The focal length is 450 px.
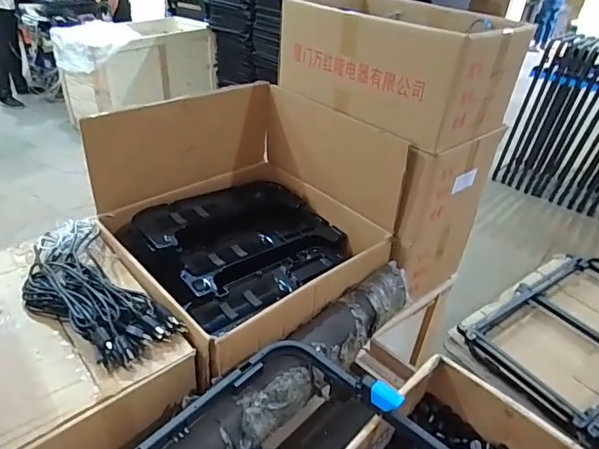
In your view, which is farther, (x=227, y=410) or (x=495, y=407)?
(x=495, y=407)

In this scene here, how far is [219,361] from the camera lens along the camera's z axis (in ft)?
2.806

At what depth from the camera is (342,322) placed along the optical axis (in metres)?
1.007

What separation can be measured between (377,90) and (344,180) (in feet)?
0.916

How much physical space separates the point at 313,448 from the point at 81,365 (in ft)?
1.711

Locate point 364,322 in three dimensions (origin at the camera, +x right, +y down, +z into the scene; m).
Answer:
(0.147, 0.223, 1.026)

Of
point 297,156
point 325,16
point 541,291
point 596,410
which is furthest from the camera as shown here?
point 541,291

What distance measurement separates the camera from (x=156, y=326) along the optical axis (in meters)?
0.850

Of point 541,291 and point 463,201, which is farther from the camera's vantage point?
point 541,291

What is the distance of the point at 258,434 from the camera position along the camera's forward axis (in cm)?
81.4

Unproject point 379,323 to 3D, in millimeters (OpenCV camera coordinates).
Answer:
(190, 236, 1076)

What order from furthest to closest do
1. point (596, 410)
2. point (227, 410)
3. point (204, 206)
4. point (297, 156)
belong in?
point (596, 410), point (297, 156), point (204, 206), point (227, 410)

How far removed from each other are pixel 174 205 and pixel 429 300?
0.835 metres

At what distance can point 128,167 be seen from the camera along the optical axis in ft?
3.703

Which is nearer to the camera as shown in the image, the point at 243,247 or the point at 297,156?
the point at 243,247

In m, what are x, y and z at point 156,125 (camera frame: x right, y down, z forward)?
(-0.369, -0.253, 1.139)

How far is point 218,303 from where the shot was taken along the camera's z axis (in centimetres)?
105.5

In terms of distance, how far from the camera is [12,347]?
0.834 m

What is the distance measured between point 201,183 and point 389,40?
623 mm

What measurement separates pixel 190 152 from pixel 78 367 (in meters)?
0.623

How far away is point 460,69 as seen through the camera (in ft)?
3.054

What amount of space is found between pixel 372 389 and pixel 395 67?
694mm

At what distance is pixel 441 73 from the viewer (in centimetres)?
95.5
